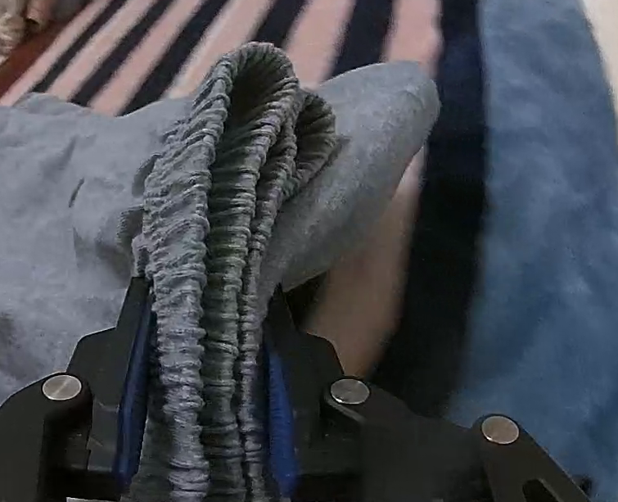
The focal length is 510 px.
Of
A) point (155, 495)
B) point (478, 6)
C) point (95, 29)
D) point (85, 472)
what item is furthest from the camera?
point (95, 29)

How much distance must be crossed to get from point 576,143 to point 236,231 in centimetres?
17.3

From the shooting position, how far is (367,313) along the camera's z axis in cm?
18.9

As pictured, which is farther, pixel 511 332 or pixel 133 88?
pixel 133 88

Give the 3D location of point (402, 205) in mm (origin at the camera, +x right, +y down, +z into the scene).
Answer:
(40, -18, 212)

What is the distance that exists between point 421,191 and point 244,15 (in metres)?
0.220

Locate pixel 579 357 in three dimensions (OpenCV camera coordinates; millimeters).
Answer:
(95, 40, 155)

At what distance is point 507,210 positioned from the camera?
0.642 ft

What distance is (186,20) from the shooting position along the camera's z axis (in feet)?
1.198

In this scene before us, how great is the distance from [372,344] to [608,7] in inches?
9.55

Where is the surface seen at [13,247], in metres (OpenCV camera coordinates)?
(-0.118, 0.002, 0.179)

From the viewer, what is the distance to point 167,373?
0.095 meters

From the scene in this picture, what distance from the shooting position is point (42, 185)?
0.188m

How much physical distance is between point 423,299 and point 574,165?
0.296 ft

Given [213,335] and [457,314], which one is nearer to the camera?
[213,335]

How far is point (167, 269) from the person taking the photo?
0.342 ft

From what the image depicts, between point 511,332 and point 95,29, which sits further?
point 95,29

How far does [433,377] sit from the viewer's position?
0.168 meters

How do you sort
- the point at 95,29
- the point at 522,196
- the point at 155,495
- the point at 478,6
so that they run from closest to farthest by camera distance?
1. the point at 155,495
2. the point at 522,196
3. the point at 478,6
4. the point at 95,29

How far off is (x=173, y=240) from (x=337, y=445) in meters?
0.056

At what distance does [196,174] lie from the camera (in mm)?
105

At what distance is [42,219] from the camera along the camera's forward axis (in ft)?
0.596

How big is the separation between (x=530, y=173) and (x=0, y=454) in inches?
8.21
